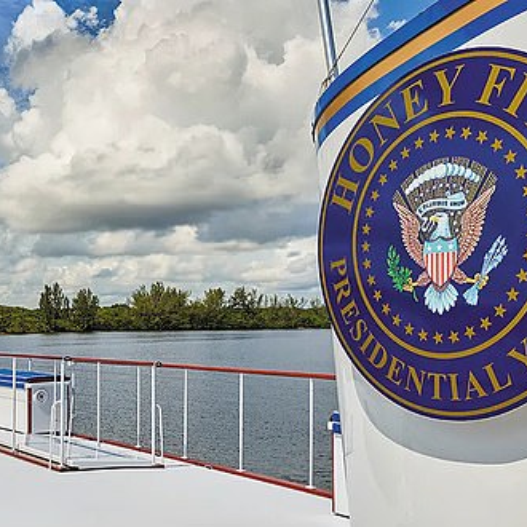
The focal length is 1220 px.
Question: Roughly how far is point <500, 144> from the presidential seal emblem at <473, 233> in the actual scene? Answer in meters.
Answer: 0.28 metres.

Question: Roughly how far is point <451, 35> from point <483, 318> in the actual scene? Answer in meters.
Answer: 0.89 metres.

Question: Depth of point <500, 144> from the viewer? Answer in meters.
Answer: 3.69 metres.

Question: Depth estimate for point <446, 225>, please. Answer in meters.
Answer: 3.80 metres.

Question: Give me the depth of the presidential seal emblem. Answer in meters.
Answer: 3.74 metres.

